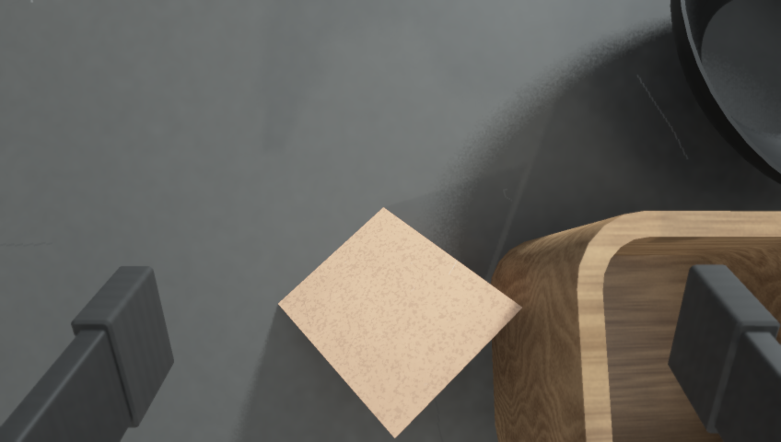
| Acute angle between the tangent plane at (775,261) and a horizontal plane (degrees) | 90 deg |
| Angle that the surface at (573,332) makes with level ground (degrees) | 90 deg |
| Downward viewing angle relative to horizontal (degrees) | 79 deg |
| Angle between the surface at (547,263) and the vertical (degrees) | 0 deg |
